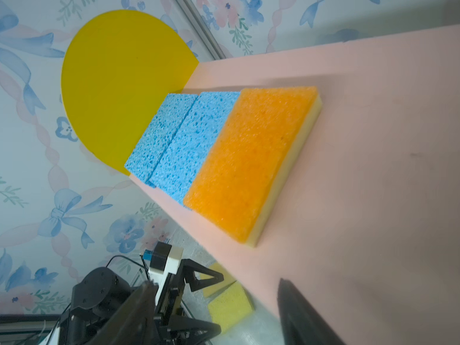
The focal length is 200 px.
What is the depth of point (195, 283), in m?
0.404
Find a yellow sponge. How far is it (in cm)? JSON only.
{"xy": [231, 306], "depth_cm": 52.1}
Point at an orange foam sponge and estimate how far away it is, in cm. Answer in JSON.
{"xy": [233, 193], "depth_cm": 14.7}
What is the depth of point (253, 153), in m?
0.151
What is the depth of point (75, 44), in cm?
21.8
